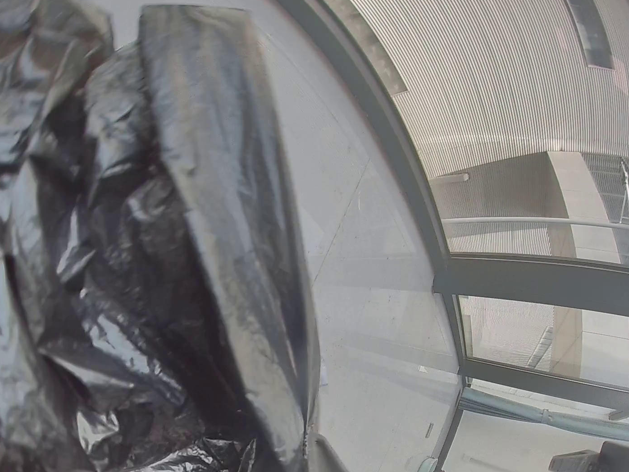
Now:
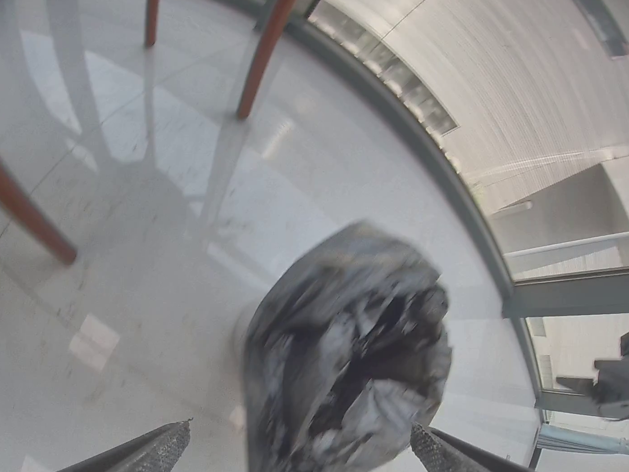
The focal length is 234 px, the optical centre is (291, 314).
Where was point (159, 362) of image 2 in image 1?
out of view
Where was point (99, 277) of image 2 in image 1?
out of view
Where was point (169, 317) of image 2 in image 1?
out of view
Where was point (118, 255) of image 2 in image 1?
out of view
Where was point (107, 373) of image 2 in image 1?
out of view
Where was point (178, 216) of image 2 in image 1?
out of view
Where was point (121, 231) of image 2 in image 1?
out of view
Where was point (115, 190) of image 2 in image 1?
out of view
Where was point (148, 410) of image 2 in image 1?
out of view
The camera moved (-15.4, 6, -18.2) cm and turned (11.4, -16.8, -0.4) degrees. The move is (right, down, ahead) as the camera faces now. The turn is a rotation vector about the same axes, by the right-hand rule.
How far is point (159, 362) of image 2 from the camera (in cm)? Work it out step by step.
Match in image 1: out of view, so can't triangulate
Depth: about 33.4 cm
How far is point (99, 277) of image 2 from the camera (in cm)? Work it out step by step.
Match in image 1: out of view, so can't triangulate
Depth: about 29.7 cm
